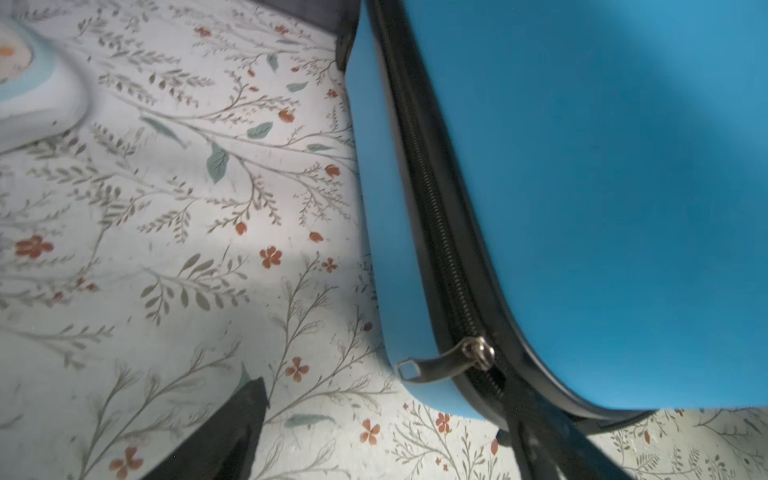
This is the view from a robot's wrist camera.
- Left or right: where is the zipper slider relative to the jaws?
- Right.
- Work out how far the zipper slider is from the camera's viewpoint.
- About 10.2 cm.
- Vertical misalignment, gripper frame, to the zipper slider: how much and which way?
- Up by 0.7 cm.
